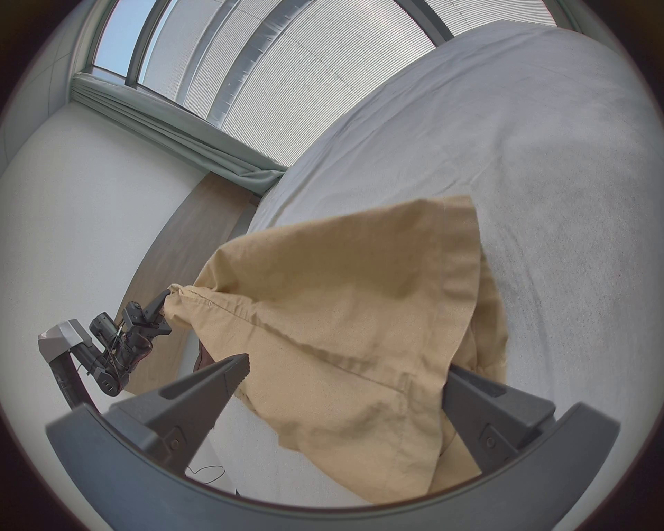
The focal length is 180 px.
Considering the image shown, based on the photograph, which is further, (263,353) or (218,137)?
(218,137)

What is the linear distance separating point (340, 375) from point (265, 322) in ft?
0.306

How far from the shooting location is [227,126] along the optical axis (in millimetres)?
901

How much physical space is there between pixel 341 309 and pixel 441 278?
0.068 m

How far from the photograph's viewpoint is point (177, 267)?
79.4 centimetres

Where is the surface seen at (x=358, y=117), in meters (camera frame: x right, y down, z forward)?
(0.095, -0.523, 0.518)

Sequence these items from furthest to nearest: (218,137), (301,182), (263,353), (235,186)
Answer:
(235,186) > (218,137) > (301,182) > (263,353)

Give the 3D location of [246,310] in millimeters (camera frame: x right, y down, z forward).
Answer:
(-97, 51, 189)

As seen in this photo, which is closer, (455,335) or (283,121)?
(455,335)

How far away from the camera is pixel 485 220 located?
0.354 ft

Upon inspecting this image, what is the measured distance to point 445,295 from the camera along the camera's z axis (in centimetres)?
8.4

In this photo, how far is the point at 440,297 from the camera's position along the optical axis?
8.6 cm

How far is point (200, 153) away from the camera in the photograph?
3.026ft

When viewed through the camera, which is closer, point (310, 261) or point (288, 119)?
point (310, 261)

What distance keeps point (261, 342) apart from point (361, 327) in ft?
0.353

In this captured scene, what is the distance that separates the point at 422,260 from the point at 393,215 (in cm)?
3.0

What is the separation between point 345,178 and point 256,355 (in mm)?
331

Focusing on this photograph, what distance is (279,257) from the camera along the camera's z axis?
0.151 meters

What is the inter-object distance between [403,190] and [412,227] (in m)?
0.126

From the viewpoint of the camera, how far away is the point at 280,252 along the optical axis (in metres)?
0.147

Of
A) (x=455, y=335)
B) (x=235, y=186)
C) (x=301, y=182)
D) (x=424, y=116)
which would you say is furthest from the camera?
(x=235, y=186)

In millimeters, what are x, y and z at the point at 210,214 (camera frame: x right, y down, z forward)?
(-801, -338, 1020)

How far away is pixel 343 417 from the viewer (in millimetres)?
88
